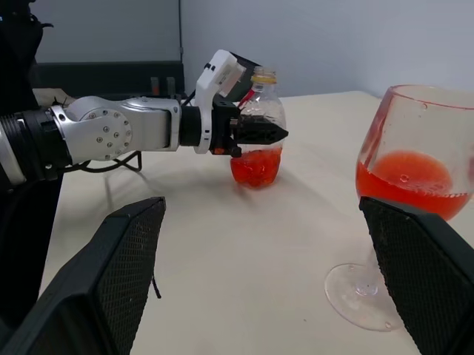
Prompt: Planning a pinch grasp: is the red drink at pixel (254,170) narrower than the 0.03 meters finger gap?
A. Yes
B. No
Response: B

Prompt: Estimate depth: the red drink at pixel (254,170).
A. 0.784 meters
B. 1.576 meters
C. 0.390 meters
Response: C

